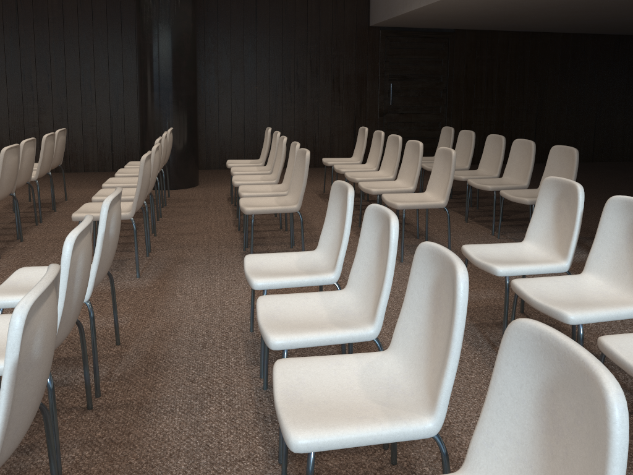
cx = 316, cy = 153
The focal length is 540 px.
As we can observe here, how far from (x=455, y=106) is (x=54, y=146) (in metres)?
6.71

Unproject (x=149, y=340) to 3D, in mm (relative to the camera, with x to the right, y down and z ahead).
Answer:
(-920, 1030, 2992)

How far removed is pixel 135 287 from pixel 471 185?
338cm

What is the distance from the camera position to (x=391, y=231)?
210cm

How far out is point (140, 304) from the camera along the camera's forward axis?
3481 millimetres

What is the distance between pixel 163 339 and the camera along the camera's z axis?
300 centimetres

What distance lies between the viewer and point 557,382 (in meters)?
1.11

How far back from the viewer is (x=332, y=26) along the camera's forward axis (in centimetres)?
925

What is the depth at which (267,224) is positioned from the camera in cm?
553

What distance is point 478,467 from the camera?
1274 millimetres

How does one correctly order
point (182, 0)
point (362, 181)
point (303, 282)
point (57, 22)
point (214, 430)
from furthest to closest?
1. point (57, 22)
2. point (182, 0)
3. point (362, 181)
4. point (303, 282)
5. point (214, 430)

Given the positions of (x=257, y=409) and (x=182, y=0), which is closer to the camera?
(x=257, y=409)

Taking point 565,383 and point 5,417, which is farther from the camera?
point 5,417

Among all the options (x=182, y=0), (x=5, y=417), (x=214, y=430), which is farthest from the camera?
(x=182, y=0)

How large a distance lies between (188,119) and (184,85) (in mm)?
452

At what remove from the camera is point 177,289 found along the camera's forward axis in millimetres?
3741

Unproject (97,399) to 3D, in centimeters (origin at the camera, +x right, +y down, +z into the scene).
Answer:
(-98, 110, 243)

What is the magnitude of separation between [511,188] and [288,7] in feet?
17.3

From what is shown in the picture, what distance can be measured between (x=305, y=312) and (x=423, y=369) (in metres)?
0.69

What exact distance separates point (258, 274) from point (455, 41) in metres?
8.01

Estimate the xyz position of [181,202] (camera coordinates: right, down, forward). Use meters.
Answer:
(-1.63, 0.59, 6.54)

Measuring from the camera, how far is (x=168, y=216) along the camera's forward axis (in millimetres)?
5823

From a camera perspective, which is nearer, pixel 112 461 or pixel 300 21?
pixel 112 461
